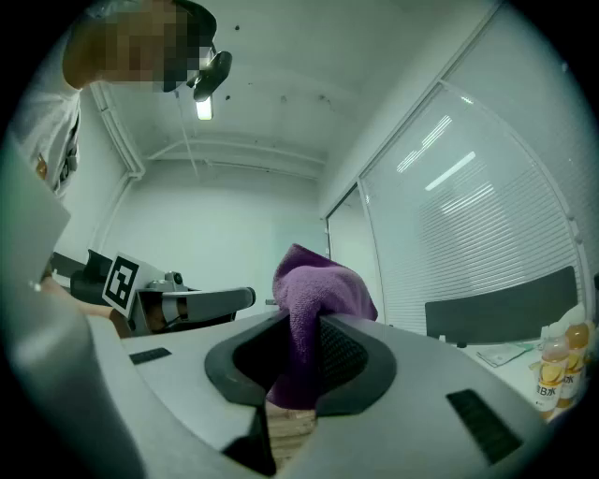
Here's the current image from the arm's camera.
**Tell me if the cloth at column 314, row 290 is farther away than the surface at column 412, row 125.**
no

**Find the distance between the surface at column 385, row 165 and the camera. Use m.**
approximately 1.148 m

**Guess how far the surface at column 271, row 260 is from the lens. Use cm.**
approximately 192.4 cm

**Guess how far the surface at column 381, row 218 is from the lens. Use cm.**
approximately 117.1 cm

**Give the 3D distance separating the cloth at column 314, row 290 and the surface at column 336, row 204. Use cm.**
approximately 202.2 cm

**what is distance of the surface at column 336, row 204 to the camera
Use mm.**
approximately 1989 mm

